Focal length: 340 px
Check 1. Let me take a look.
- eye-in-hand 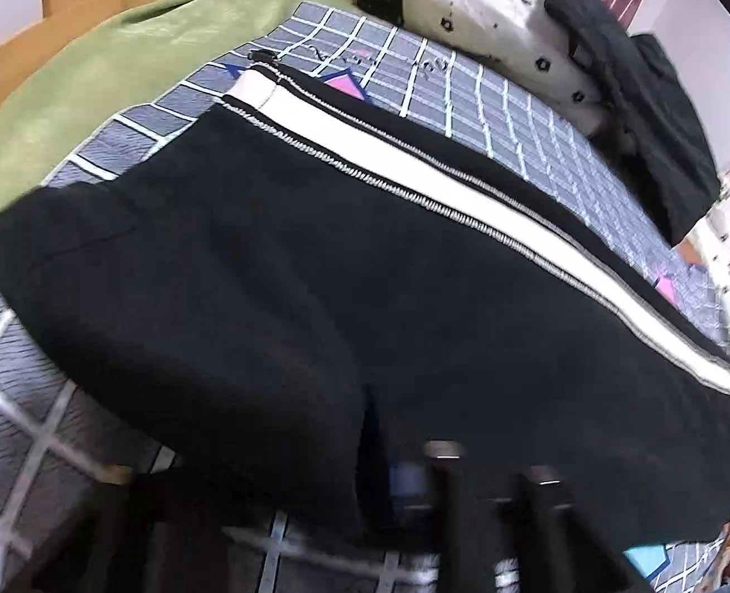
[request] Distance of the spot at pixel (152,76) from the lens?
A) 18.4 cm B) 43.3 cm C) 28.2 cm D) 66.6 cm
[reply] A
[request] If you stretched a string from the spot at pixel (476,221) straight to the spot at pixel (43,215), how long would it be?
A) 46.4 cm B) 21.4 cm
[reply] B
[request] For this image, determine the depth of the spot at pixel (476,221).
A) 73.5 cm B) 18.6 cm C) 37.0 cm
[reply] B
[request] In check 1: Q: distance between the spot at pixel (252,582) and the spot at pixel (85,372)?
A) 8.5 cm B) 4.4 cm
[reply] A
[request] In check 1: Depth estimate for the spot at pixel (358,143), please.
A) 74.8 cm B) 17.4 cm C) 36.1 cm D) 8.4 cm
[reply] B
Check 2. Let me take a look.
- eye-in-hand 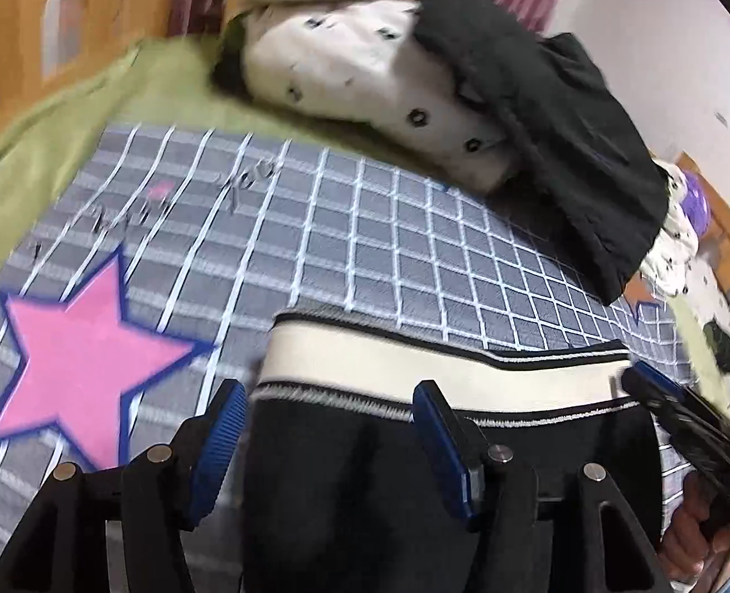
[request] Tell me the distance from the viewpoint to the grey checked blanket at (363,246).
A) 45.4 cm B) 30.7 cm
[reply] B
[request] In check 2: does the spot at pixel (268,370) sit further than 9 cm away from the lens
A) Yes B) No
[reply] A
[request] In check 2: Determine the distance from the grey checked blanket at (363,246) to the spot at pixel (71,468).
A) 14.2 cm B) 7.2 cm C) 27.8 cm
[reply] C
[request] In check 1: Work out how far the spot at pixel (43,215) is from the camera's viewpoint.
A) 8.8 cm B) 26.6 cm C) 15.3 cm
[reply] A
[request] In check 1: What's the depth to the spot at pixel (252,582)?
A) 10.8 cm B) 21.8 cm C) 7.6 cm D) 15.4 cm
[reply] C
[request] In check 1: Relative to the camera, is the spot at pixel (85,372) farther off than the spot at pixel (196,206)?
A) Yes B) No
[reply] B
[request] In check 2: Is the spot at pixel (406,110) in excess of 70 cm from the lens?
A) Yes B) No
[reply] B
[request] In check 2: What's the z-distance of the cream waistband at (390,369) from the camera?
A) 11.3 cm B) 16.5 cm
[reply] B
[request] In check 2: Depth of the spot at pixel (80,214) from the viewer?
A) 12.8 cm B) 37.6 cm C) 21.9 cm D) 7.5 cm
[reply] C
